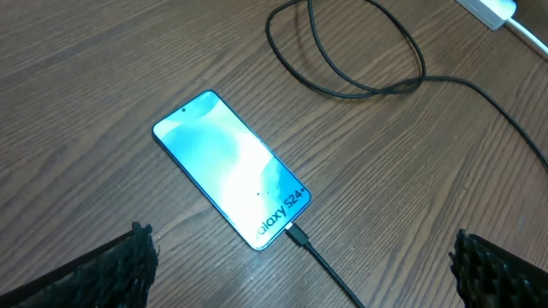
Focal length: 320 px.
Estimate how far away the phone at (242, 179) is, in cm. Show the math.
True size ~ 15.7 cm
Opposite edges: (176, 109), (286, 225)
Size in pixels = sqrt((286 - 176)**2 + (225 - 109)**2) = 160 px
Depth = focal length * true size / size in pixels = 320 * 15.7 / 160 = 31.4 cm
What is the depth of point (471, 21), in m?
0.49
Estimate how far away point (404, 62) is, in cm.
42.4
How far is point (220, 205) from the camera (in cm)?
29.1
